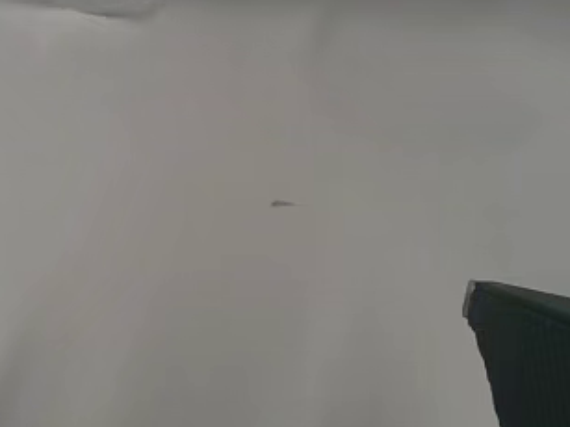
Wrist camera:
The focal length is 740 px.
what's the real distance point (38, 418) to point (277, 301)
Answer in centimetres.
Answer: 7.0 cm
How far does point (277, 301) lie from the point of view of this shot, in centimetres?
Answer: 19.8 cm
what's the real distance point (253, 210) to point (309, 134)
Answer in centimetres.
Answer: 4.4 cm
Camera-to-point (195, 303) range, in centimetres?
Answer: 19.3 cm
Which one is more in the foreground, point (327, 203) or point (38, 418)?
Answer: Point (38, 418)
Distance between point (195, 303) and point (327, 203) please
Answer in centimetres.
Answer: 5.9 cm
